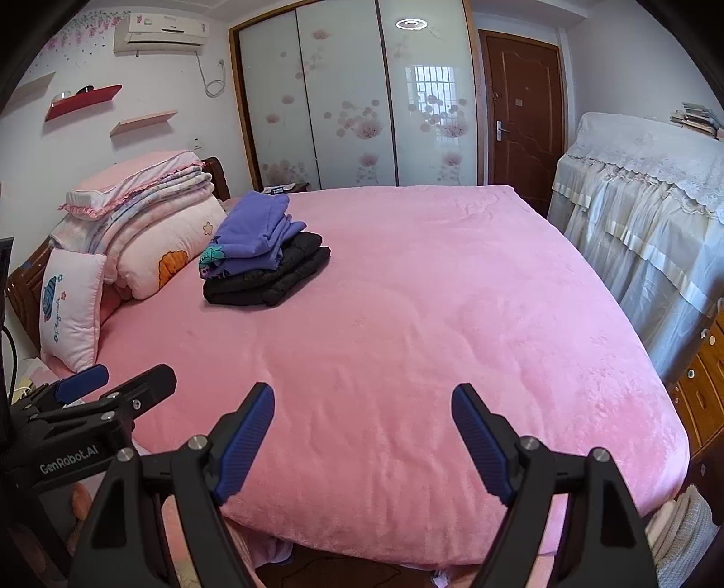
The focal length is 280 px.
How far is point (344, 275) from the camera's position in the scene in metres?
0.725

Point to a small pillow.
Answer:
(73, 303)

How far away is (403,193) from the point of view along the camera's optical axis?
1.395m

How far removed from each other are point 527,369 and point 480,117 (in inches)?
86.13

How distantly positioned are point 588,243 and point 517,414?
1311mm

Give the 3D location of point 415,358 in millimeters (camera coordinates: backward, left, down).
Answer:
(-461, -87, 79)

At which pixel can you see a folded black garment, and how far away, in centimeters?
(267, 278), 62.0 centimeters

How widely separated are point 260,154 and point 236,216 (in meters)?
2.080

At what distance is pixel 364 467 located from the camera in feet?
1.050

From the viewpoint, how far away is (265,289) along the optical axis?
647mm

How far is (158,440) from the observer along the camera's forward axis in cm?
35.5

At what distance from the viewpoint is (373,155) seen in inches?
80.55

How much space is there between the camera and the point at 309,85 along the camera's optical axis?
1.728 metres

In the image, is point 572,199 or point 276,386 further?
point 572,199

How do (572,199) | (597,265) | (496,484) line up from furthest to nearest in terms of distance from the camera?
(572,199) → (597,265) → (496,484)

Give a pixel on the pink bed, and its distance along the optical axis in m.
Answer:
[430, 317], 0.544 m

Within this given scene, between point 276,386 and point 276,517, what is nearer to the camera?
point 276,517

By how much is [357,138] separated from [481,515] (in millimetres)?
2421

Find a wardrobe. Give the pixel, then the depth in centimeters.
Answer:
(358, 95), 173.8 centimeters

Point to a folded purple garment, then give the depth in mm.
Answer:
[251, 235], 626 mm

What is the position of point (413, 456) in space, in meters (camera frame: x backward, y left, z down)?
(-0.323, -0.065, 0.188)

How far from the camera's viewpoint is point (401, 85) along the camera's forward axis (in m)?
1.623
